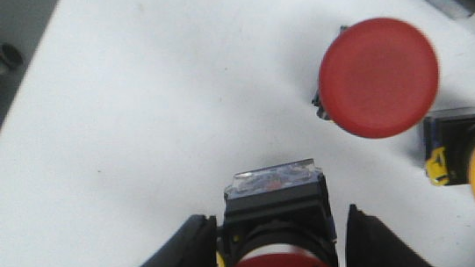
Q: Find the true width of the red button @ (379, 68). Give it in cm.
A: Best guess: 3.8cm.
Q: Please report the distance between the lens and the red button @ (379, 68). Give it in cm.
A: The camera is 13.7cm from the red button @ (379, 68).
